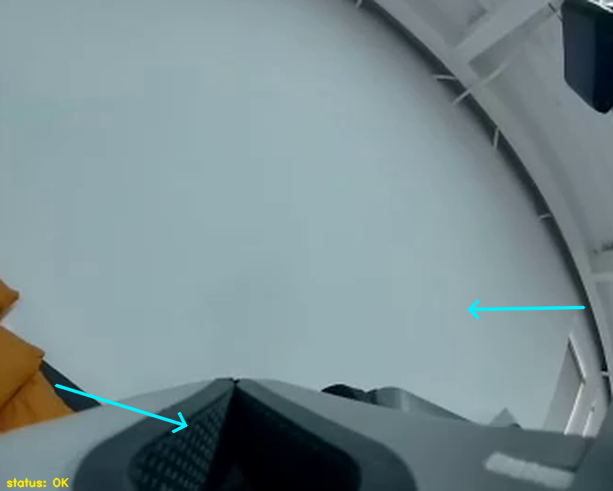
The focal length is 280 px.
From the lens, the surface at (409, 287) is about 140 cm away.
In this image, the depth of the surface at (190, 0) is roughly 109 cm.
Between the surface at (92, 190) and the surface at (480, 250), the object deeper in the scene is the surface at (480, 250).
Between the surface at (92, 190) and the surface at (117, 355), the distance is 61 cm.
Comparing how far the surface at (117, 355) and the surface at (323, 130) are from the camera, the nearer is the surface at (117, 355).
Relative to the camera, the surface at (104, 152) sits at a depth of 85 cm.
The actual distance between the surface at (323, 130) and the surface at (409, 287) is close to 86 cm.
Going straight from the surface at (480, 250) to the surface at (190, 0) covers 217 cm.
